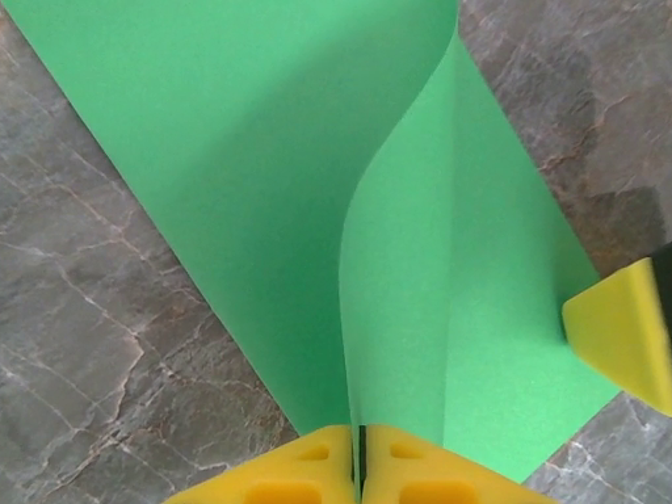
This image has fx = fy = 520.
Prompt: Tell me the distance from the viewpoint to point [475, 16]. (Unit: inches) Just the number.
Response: 5.6

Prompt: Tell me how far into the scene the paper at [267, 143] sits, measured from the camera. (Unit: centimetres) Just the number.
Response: 12.6

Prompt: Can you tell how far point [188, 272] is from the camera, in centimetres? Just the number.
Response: 12.0

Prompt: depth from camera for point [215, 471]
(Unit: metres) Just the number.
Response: 0.119

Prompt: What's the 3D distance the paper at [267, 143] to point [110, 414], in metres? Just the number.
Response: 0.071

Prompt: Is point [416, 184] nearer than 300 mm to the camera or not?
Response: yes

